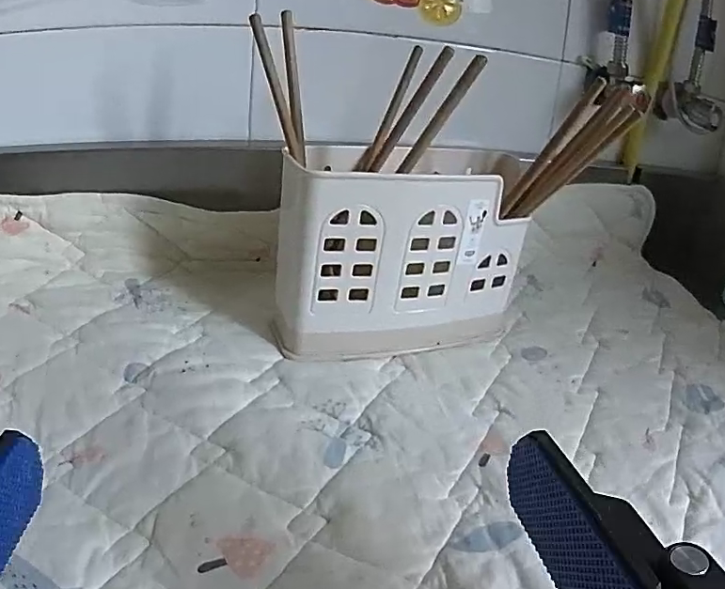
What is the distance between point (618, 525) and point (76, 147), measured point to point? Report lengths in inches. Just about 19.9 inches.
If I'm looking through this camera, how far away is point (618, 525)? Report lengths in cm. That's 8.2 centimeters.
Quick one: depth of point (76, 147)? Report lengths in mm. About 457 millimeters.
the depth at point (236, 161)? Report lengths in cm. The depth is 50.3 centimeters.
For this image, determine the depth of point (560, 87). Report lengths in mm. Depth: 589 millimeters.
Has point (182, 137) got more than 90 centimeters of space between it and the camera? Nope
